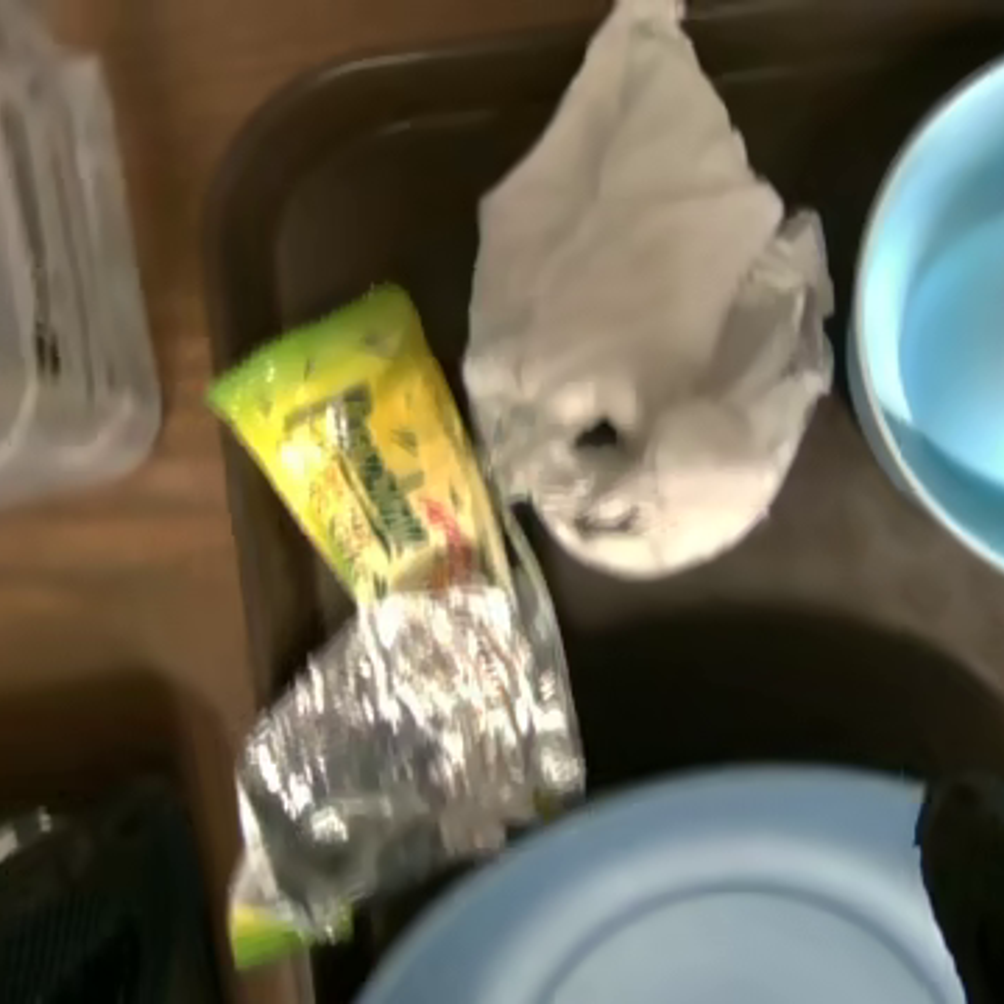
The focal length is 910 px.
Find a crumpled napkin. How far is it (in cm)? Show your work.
Position in the image: (645, 333)
Opposite edges: (476, 268), (830, 310)
Apparent size = sqrt((830 - 476)**2 + (310 - 268)**2) = 356 px
True size ~ 8.3 cm
Depth = focal length * true size / apparent size = 910 * 8.3 / 356 = 21.2 cm
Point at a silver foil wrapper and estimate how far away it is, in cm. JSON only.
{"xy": [419, 718], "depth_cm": 21.6}
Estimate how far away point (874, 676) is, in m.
0.231
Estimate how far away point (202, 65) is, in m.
0.238
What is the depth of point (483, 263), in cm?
21.6
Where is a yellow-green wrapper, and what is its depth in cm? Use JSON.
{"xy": [350, 444], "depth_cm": 21.3}
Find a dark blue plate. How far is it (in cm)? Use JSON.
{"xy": [684, 899], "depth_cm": 22.7}
